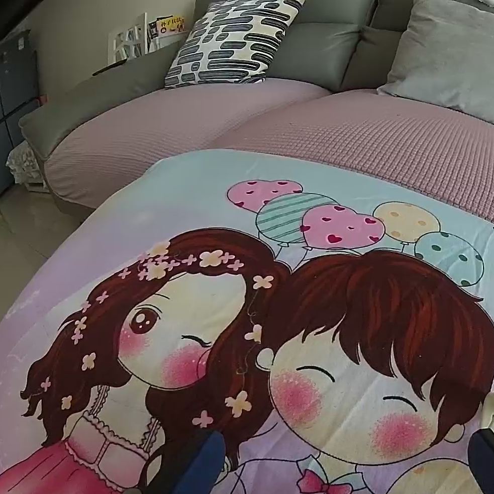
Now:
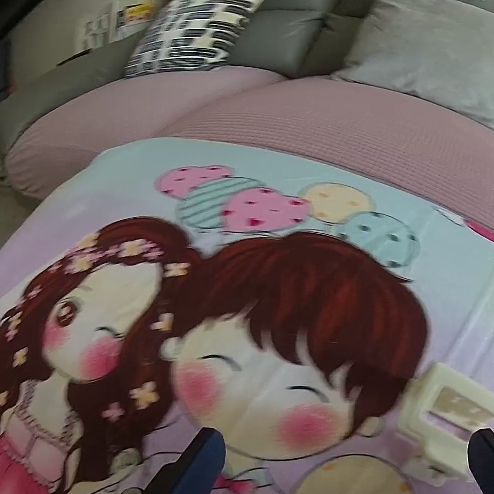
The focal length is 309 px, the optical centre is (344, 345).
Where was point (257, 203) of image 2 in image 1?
[333, 220]
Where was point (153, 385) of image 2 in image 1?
[245, 394]
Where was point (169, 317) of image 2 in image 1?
[258, 328]
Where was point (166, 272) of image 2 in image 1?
[253, 284]
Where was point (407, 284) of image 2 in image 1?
[479, 303]
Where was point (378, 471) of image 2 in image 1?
[460, 473]
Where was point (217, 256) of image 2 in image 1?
[303, 271]
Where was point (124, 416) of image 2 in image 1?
[214, 424]
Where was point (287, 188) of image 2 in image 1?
[359, 206]
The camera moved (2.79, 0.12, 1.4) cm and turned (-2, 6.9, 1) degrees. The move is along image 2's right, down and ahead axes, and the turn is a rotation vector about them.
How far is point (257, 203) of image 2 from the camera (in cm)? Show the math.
Match in image 1: (333, 220)
Lens distortion: too large to triangulate
Estimated depth: about 20.5 cm
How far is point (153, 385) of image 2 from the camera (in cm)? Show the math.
Match in image 1: (245, 394)
Lens distortion: too large to triangulate
Estimated depth: about 13.2 cm
